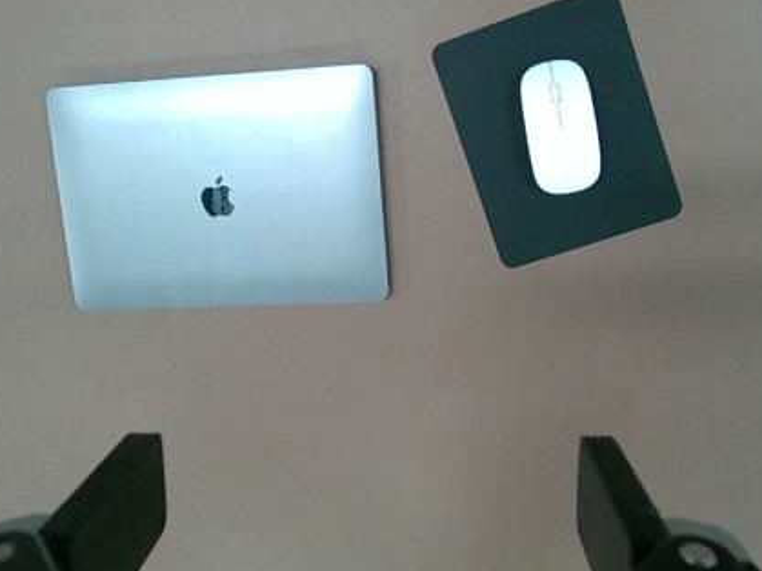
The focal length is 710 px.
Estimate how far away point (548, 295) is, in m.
0.637
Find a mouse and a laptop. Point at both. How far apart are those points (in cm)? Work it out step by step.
Mouse: pixel (564, 151), depth ~ 58.4 cm
Laptop: pixel (224, 190), depth ~ 64.0 cm
Gap across the image ~ 29.8 cm
Depth gap = 64.0 - 58.4 = 5.6 cm
Straight-line distance = sqrt(gap across the image**2 + depth gap**2) = sqrt(29.8**2 + 5.6**2) = 30.3 cm
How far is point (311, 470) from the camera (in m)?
0.686
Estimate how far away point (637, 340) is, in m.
0.635
